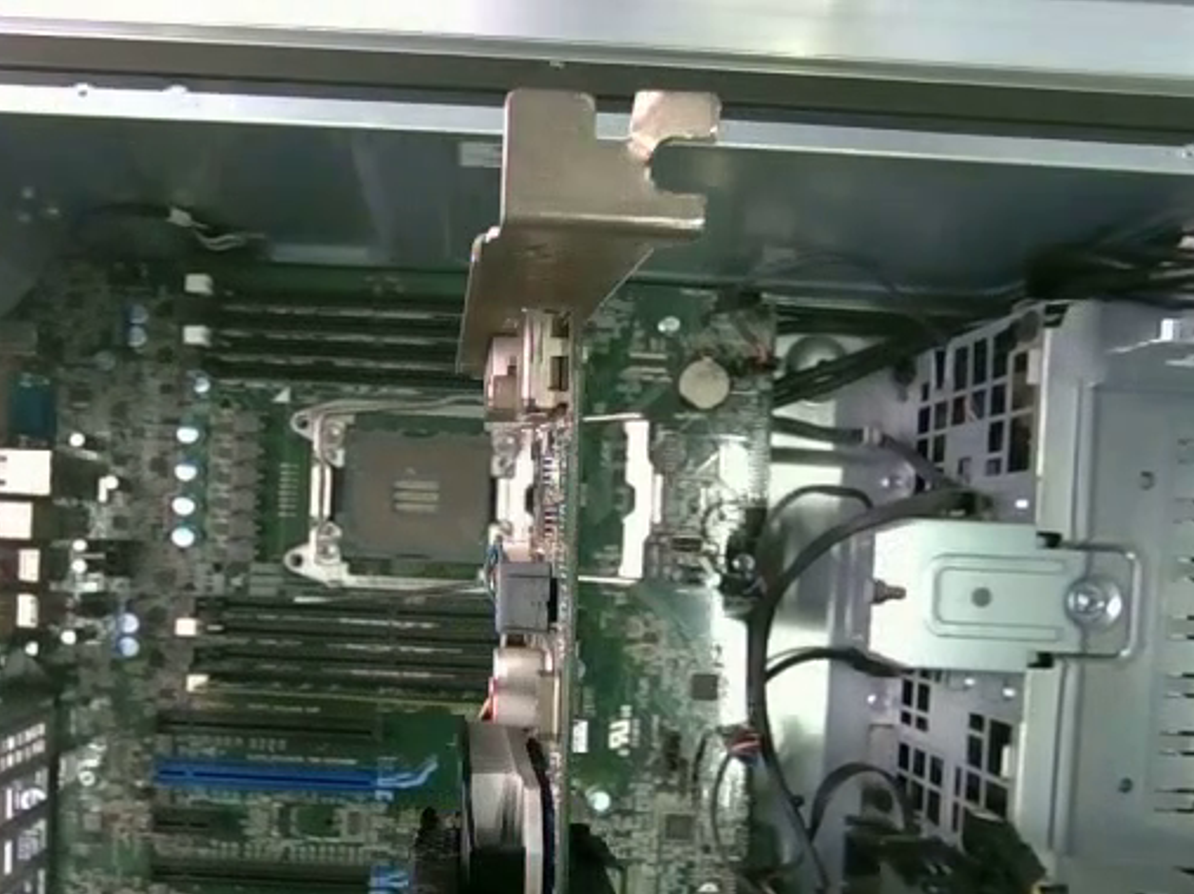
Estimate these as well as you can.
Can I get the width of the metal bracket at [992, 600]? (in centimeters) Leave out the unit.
4.7
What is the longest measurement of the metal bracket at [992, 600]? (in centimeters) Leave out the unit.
7.7
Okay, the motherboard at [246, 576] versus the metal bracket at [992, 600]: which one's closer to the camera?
metal bracket
